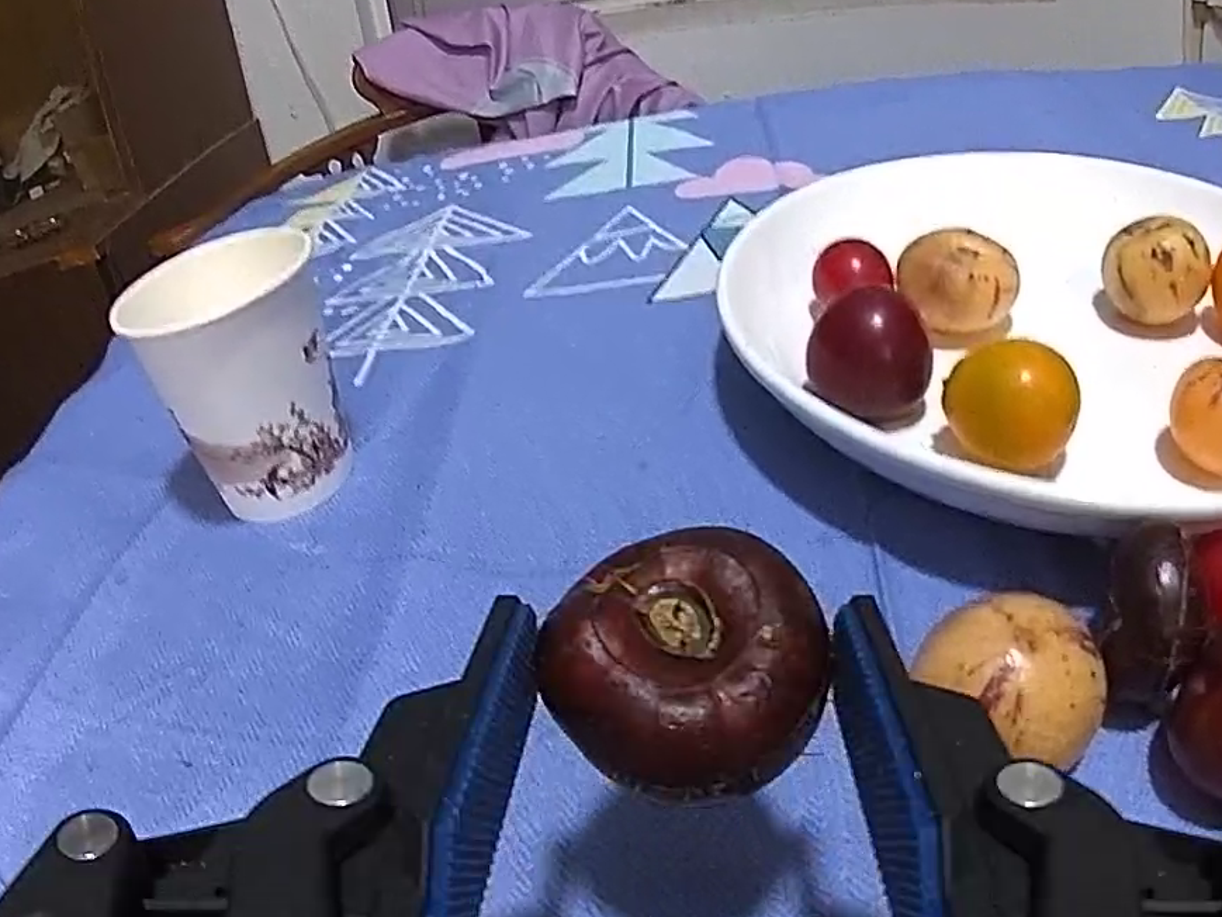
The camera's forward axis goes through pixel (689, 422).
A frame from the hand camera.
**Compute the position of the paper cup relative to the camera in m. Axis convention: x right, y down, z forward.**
[-0.134, -0.025, 0.227]

